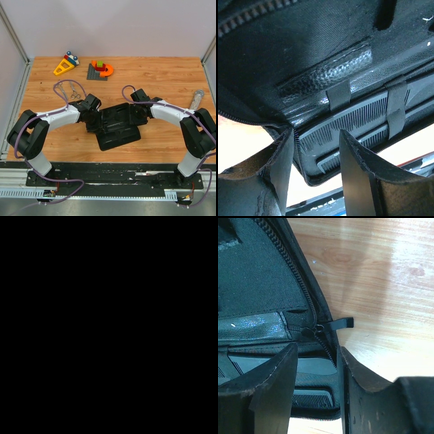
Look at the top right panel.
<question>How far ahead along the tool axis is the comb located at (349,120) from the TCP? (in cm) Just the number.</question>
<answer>1.5</answer>
